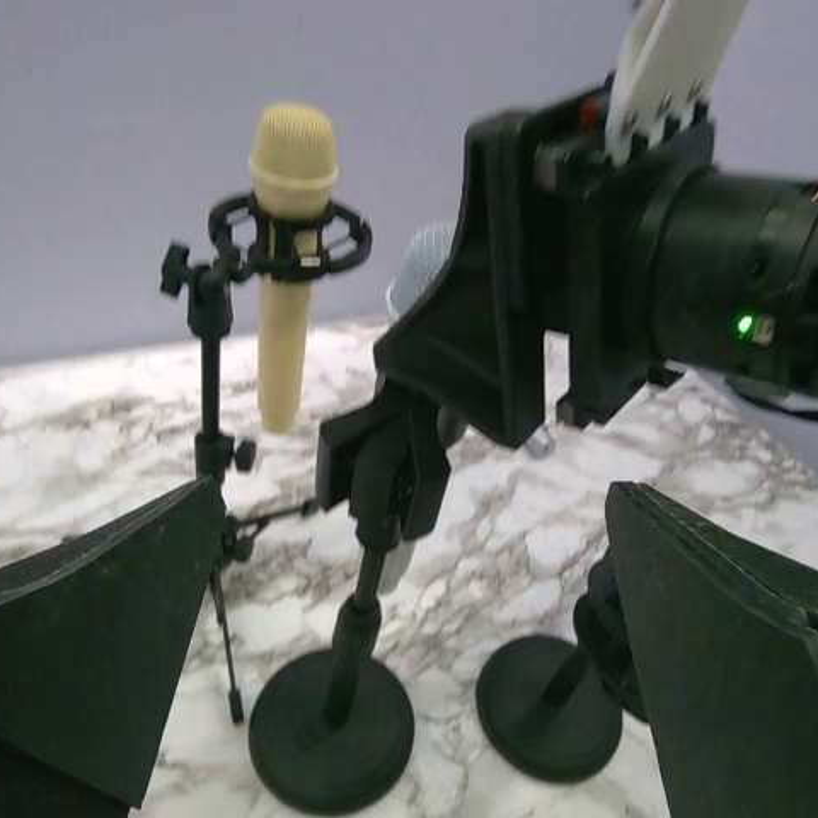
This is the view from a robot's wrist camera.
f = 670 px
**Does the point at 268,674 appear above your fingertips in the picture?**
No.

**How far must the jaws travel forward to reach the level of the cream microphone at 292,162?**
~25.9 cm.

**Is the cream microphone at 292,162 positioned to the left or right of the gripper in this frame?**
Left.

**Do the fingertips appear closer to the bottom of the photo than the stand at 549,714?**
No.

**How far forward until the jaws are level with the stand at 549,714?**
~6.1 cm.

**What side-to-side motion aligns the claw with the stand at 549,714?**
Right 8.1 cm.

